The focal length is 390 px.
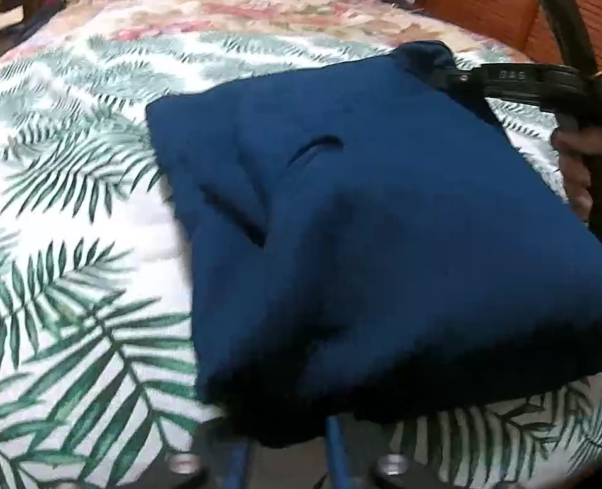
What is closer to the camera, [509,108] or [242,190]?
[242,190]

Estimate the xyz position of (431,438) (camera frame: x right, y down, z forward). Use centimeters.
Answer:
(5.8, 8.2, 14.5)

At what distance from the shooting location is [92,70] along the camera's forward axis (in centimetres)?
44.4

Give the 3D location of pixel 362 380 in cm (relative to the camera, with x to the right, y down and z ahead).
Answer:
(1.9, 4.1, 11.2)

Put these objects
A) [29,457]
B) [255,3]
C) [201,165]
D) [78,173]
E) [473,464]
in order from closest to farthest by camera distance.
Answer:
[29,457], [473,464], [201,165], [78,173], [255,3]

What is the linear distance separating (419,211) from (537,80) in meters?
0.182

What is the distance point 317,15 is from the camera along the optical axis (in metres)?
1.002

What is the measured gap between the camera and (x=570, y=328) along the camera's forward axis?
0.125 m

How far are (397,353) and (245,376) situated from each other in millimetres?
48

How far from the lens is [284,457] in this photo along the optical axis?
133mm

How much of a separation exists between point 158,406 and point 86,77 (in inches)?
18.63

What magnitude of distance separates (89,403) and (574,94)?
0.328m

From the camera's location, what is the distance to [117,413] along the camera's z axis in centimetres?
12.4

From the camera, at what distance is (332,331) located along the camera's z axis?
0.398 feet

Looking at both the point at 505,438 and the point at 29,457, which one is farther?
the point at 505,438

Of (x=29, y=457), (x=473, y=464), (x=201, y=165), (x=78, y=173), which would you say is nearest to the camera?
(x=29, y=457)

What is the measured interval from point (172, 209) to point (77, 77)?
369mm

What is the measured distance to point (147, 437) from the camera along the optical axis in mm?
121

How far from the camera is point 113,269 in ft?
0.580

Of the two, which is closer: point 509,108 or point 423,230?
point 423,230

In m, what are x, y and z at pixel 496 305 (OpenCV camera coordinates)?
(0.068, 0.020, 0.122)

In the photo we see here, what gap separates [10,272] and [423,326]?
205 mm

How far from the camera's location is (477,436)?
0.149 metres
